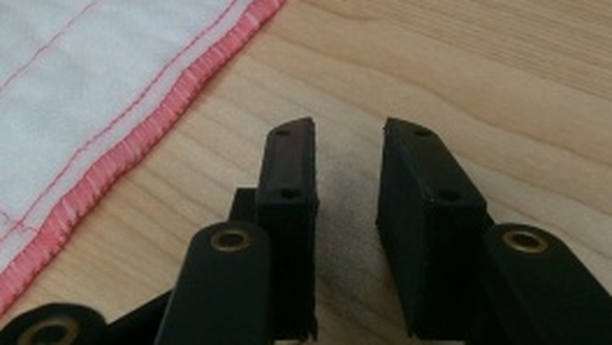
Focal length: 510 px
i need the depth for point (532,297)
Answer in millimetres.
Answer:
58 millimetres
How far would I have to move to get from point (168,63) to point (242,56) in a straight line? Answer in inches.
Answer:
0.8 inches
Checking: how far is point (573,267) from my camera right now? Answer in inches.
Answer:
2.5 inches
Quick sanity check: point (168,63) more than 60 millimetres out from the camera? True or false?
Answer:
true
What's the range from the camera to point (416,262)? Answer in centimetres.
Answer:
7.6 centimetres
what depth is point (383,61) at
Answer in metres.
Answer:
0.133 metres
